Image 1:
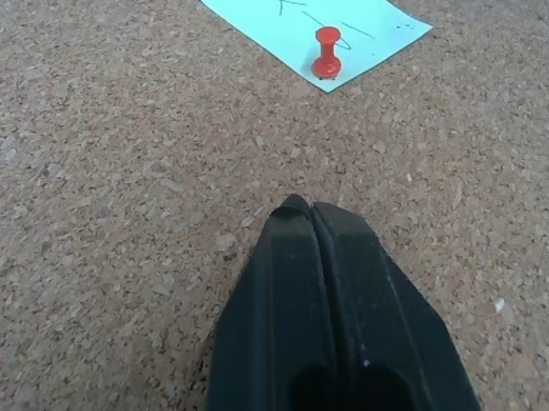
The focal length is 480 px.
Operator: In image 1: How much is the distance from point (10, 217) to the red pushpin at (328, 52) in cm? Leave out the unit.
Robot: 9.1
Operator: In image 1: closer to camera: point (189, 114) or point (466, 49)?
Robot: point (189, 114)
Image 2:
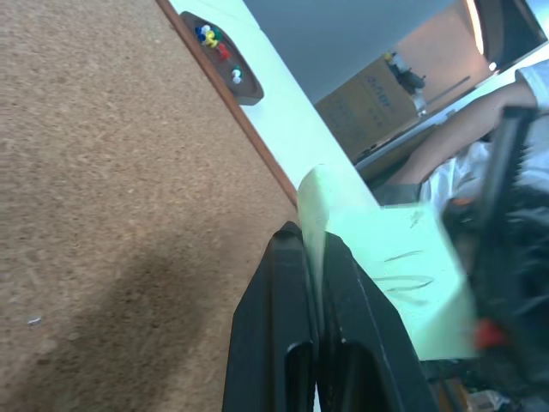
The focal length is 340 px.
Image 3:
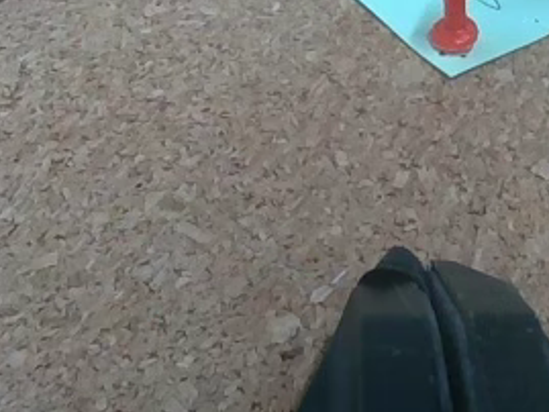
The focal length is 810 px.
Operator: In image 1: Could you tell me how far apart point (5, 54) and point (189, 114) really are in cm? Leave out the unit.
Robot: 5.8
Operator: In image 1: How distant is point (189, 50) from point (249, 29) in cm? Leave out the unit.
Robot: 2.2
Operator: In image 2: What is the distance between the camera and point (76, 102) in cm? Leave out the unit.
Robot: 13.8
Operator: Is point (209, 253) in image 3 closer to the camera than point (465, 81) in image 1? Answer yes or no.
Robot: Yes
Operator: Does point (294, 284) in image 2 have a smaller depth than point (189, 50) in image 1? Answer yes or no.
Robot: Yes
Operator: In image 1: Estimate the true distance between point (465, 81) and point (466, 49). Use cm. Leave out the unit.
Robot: 1.7
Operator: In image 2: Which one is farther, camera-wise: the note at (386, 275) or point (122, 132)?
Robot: point (122, 132)
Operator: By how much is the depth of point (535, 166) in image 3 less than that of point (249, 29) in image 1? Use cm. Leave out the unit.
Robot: 2.7
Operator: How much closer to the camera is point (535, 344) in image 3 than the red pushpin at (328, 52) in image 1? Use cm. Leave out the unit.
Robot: 5.6
